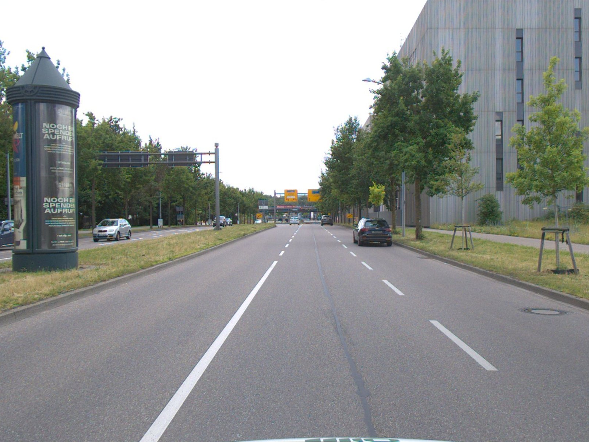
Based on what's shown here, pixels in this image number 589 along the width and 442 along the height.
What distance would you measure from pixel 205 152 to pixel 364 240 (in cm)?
2361

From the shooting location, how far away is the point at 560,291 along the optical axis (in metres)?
11.5

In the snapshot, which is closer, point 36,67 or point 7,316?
point 7,316

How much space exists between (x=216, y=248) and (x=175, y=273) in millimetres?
10804

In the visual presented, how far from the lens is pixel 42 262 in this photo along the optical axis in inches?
581

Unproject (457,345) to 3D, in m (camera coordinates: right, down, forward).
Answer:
(1.95, 1.43, 7.07)

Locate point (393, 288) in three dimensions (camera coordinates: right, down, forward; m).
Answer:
(2.17, 1.39, 12.90)

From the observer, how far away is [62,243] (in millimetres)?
15084

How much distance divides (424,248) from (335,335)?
18797 millimetres

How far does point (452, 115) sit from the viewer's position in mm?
34021

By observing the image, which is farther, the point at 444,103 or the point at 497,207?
the point at 497,207

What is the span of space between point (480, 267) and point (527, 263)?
1388mm

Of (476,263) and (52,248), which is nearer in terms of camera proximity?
(52,248)

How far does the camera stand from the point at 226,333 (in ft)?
25.5

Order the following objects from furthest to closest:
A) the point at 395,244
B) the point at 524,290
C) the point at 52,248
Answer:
the point at 395,244 > the point at 52,248 > the point at 524,290

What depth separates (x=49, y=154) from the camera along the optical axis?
48.9ft

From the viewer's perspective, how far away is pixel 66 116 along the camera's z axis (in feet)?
49.8

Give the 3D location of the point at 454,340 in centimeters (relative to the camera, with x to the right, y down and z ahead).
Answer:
(201, 143, 739)

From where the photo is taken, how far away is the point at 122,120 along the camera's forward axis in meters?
56.3

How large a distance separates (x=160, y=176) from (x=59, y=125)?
6103cm

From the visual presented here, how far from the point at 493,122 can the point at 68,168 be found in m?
56.1

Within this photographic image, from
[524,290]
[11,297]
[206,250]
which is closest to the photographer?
[11,297]

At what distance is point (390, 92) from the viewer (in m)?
32.9
